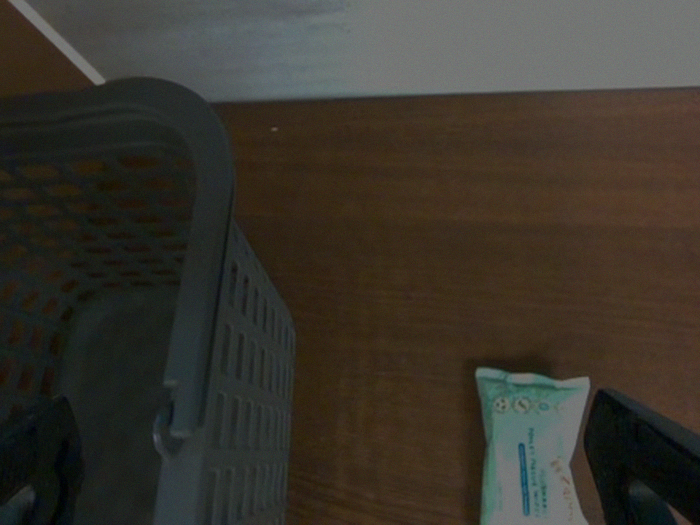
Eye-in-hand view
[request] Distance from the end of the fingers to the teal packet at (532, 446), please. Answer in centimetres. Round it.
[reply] Looks like 34cm.
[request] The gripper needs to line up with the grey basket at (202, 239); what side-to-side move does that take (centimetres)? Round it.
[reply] Looks like 6cm left.
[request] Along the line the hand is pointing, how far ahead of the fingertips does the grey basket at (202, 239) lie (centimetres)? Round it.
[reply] Approximately 13cm.
